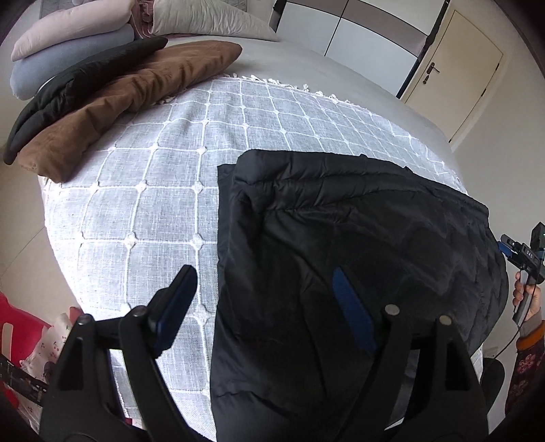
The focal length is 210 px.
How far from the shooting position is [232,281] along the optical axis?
0.17 meters

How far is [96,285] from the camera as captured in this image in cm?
13.8

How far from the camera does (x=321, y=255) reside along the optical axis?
20.7cm

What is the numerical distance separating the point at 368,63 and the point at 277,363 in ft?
7.79

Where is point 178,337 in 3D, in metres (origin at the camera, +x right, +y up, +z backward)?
(-0.072, -0.098, -0.142)

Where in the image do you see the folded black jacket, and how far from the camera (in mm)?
(340, 238), 226 mm

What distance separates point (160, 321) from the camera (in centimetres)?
6.6

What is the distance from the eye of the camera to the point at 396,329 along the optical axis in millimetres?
60

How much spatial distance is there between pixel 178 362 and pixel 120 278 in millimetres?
89

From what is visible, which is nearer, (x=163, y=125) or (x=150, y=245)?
(x=150, y=245)

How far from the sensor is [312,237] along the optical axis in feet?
0.72

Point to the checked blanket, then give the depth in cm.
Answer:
[153,190], 20.8 cm

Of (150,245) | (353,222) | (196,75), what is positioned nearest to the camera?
(150,245)

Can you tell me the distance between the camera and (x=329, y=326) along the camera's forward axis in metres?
0.16

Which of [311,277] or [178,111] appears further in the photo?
[178,111]

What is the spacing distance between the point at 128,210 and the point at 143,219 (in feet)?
0.07

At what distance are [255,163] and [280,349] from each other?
0.18 meters

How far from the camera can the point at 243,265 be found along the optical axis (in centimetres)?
17.7

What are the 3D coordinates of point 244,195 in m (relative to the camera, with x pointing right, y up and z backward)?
(-0.022, 0.024, -0.218)
